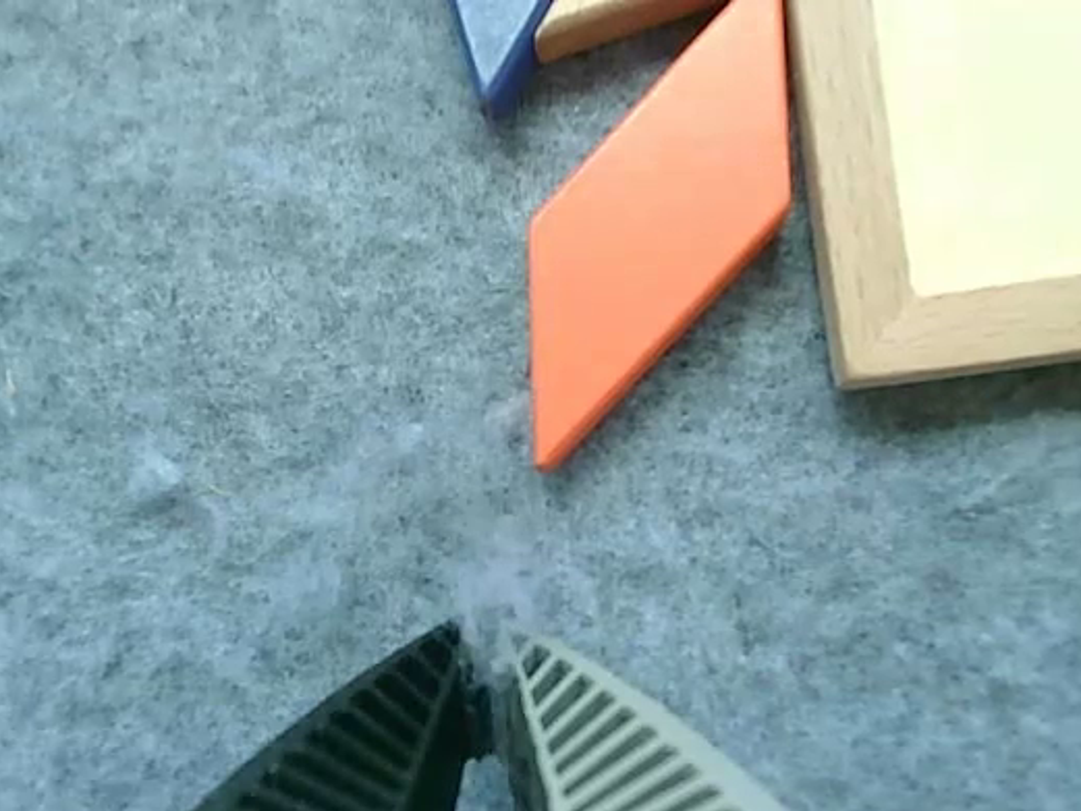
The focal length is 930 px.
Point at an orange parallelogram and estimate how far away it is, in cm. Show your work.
Pixel: (658, 218)
Opposite edges: (584, 164), (722, 290)
Apparent size = √((722 - 584)² + (290 - 164)²) = 187 px
Physical size ≈ 2.6 cm
Depth = focal length × physical size / apparent size = 930 × 2.6 / 187 = 12.9 cm
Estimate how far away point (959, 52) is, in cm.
12.9
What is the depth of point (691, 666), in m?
0.131
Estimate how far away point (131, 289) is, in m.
0.147
